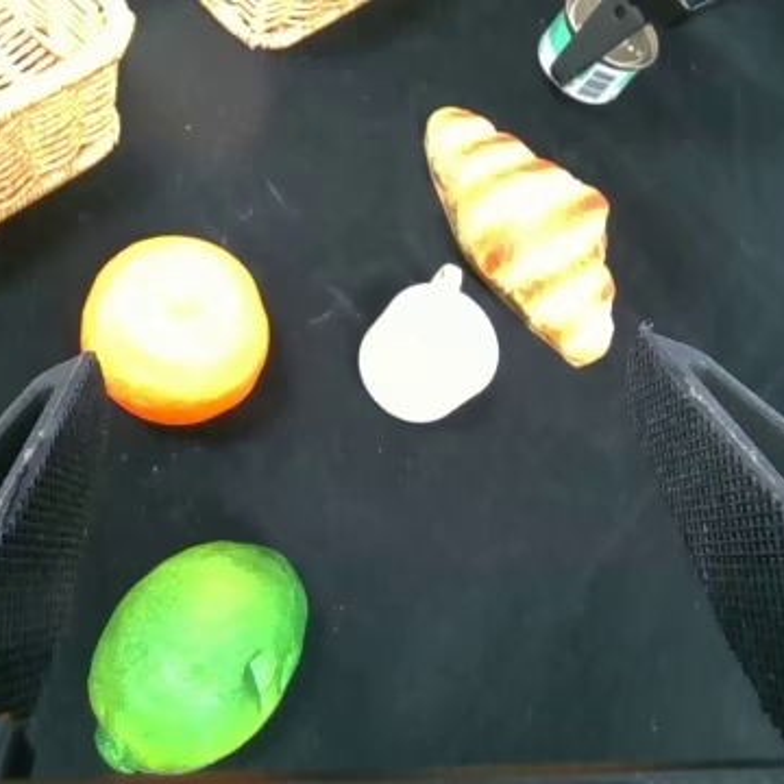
**Question:** In a mirrored copy of this image, which would be further right, the green fruit at (199, 650) or the croissant?
**Answer:** The green fruit

**Question:** If the robot turns its camera a little to the right, does the croissant move toward the middle of the view?
**Answer:** Yes

**Question:** Which side edge, right or left, would the green fruit at (199, 650) leave the frame through if it took the shortest horizontal path out?
**Answer:** Left

**Question:** If both were the same real size, which would look smaller in the photo: the green fruit at (199, 650) or the croissant?
**Answer:** The croissant

